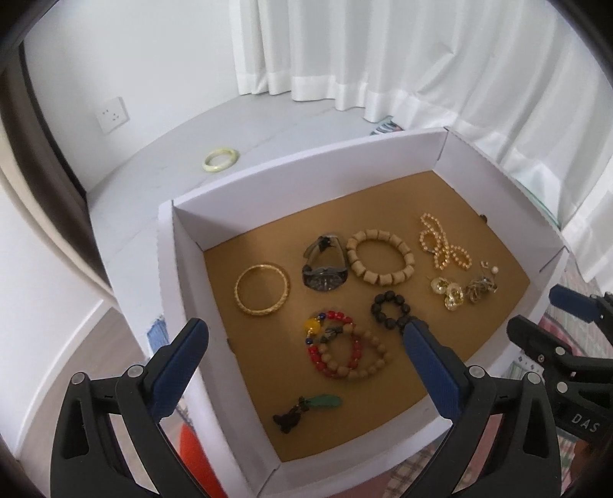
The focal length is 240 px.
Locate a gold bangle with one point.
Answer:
(262, 289)

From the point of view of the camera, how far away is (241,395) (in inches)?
7.39

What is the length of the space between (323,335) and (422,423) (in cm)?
13.9

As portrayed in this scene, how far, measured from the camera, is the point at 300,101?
25.23 inches

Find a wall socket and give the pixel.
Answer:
(111, 114)

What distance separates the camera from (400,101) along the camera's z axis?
1.535 ft

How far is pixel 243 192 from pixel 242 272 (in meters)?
0.100

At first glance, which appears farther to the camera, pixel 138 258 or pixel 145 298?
pixel 138 258

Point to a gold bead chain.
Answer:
(441, 245)

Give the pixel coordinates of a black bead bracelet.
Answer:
[391, 309]

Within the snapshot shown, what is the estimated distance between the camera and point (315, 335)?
24.0cm

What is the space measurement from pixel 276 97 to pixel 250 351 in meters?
0.783

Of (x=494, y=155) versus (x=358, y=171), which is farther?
(x=494, y=155)

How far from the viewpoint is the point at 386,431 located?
15.4 centimetres

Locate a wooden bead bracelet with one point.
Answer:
[379,262]

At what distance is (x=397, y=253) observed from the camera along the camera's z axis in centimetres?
29.7

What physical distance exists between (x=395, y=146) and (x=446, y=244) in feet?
0.542

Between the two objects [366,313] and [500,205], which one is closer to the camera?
[366,313]

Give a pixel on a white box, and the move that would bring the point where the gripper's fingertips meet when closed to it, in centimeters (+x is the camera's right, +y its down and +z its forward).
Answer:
(307, 169), offset (0.4, -14.1, 15.4)

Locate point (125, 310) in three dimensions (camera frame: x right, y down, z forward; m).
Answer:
(-0.266, 0.084, 0.271)

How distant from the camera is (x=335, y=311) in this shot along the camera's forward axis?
256 millimetres

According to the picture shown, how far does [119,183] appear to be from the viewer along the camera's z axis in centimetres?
46.4

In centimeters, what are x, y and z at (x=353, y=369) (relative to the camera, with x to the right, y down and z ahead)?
(5.0, 11.8, 21.8)
